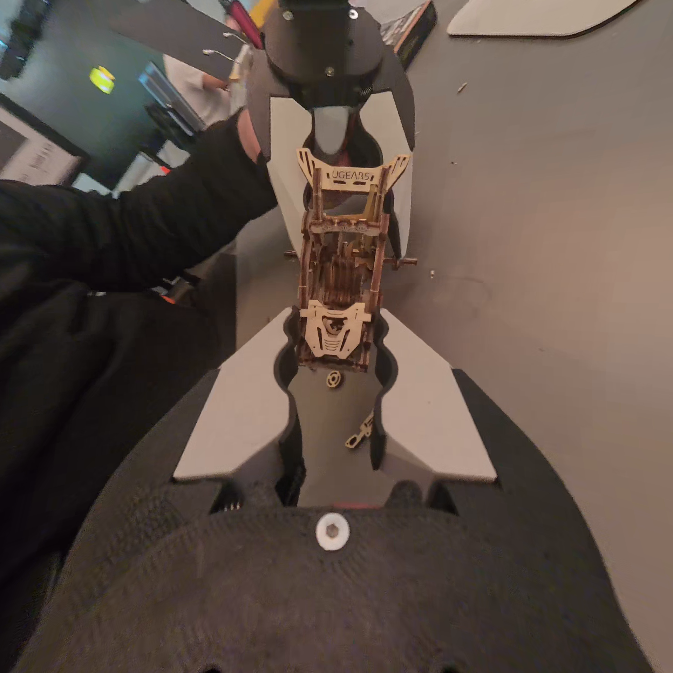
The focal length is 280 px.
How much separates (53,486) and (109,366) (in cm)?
9.5

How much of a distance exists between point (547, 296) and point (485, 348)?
0.039m

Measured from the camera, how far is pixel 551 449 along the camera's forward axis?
0.383ft

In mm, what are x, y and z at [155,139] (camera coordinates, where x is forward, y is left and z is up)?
(2998, 1926, 2090)

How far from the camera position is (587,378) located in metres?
0.119

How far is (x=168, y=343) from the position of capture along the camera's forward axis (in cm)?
30.9

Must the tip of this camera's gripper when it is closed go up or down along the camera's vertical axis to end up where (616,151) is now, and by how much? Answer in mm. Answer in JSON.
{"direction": "up", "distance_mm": 86}

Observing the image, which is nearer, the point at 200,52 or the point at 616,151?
the point at 616,151

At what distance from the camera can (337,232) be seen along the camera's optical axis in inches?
5.99

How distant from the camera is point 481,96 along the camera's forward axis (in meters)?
0.246

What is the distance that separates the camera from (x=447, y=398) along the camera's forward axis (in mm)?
82

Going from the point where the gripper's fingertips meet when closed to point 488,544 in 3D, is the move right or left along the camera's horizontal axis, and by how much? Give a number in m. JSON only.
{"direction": "right", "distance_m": 0.025}

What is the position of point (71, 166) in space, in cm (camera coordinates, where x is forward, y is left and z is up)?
(64.5, 60.5, 38.9)

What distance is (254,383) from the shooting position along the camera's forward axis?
86 millimetres

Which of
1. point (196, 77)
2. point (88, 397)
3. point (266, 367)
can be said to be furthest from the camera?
point (196, 77)

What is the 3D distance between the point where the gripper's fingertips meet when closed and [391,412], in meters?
0.085

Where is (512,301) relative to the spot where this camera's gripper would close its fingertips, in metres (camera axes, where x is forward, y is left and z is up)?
(0.001, -0.095, 0.004)

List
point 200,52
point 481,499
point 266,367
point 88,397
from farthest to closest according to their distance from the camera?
point 200,52 → point 88,397 → point 266,367 → point 481,499

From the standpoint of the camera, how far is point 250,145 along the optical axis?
24.9 centimetres

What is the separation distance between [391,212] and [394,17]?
21.61 inches

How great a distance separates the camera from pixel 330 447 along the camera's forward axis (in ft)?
0.608

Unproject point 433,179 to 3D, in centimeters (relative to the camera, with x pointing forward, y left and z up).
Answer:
(23.8, -8.1, 13.3)

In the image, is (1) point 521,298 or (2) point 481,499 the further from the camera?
(1) point 521,298

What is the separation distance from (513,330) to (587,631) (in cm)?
12.8

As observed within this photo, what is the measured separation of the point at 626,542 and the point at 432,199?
224mm

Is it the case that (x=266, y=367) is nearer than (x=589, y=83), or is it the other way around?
(x=266, y=367)

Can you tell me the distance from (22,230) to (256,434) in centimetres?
38.5
